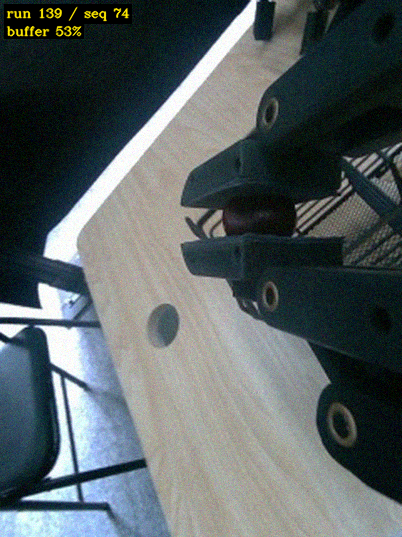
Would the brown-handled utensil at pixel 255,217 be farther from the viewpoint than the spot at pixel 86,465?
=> no
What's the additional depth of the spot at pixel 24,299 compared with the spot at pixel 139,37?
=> 0.28 m
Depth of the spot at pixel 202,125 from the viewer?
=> 0.47 m
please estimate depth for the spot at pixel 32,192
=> 1.38 m
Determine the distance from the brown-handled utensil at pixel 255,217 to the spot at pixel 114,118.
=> 1.33 m
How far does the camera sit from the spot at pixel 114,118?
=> 1.27 m
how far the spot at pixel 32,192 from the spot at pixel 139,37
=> 0.68 m
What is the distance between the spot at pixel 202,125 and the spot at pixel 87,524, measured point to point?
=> 1.30 m
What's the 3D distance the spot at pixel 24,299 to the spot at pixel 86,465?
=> 0.63 m
